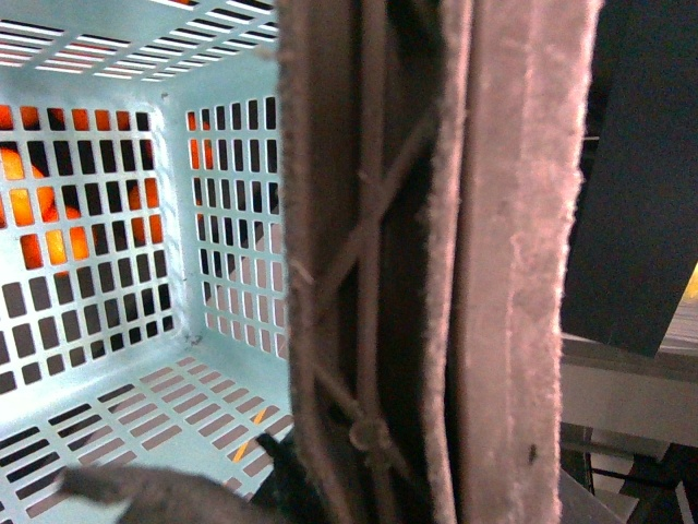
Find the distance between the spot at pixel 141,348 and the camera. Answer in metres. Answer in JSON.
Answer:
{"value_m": 0.336}
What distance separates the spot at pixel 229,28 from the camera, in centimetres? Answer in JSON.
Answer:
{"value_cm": 21.1}
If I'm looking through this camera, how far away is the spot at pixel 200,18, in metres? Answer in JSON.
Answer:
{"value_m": 0.196}
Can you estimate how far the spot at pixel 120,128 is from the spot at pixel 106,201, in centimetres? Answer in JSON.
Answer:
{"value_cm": 5.1}
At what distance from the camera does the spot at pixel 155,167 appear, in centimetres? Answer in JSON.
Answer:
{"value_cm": 32.2}
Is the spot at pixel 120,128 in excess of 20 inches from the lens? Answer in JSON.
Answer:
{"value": false}
